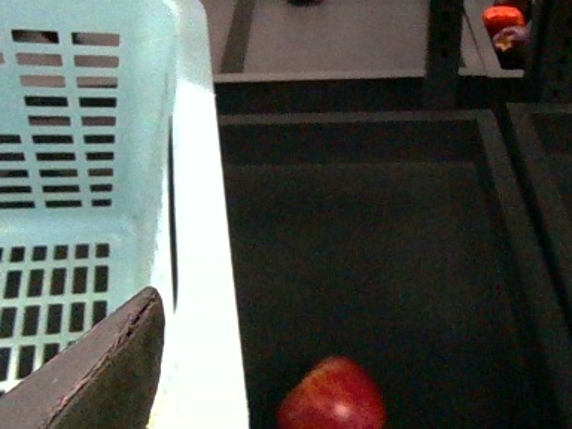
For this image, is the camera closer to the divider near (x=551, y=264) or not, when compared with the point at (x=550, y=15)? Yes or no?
Yes.

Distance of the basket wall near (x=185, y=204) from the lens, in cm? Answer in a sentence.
In this image, the depth of the basket wall near (x=185, y=204) is roughly 23.8 cm.

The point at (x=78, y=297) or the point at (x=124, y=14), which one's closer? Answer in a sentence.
Of the two, the point at (x=124, y=14) and the point at (x=78, y=297), the one nearest the camera is the point at (x=124, y=14).

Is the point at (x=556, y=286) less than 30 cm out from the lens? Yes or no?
No.

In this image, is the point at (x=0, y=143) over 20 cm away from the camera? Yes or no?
Yes.

